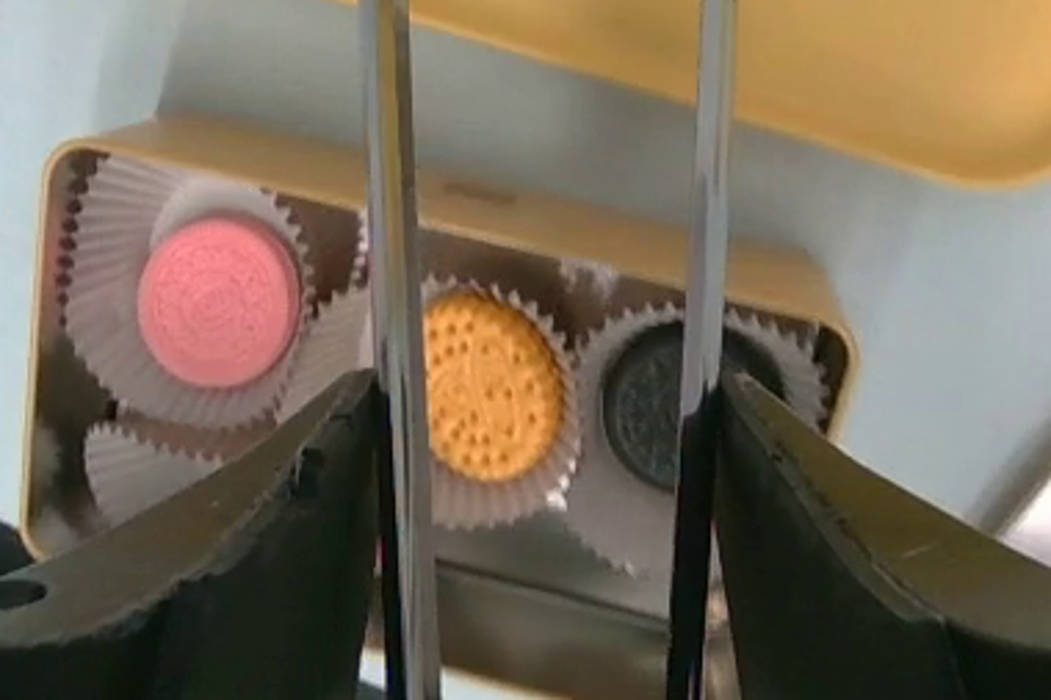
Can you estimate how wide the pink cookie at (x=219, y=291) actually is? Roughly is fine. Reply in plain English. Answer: The width of the pink cookie at (x=219, y=291) is 0.04 meters.
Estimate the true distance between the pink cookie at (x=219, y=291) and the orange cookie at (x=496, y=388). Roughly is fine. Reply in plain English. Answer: distance from the pink cookie at (x=219, y=291) to the orange cookie at (x=496, y=388) is roughly 0.08 meters
